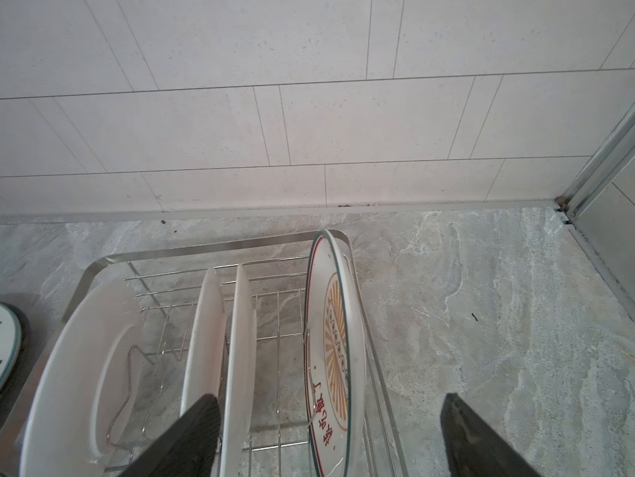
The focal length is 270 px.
To be in line with the dish rack seen at [163, 274], the fingertips should slide 10 inches to the left.
Measured against the claw, the plate seen at [81, 391] lies left.
Projected onto the approach axis, the distance from the fingertips to the plate seen at [81, 391] comes to 3 inches.
The forward offset of the dish rack seen at [163, 274] from the gripper's fingertips along the gripper's axis is 12 inches.
